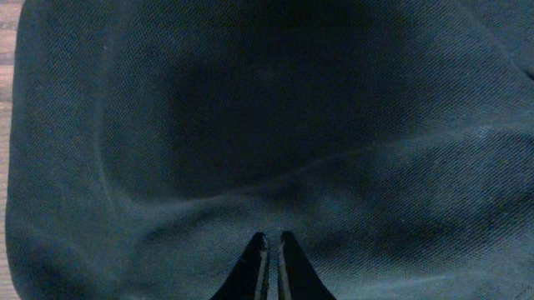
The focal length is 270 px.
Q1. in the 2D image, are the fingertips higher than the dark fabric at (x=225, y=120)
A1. No.

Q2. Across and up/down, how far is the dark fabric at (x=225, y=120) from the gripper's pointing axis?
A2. 21 mm left, then 26 mm up.

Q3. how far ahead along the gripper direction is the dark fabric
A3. 56 mm.

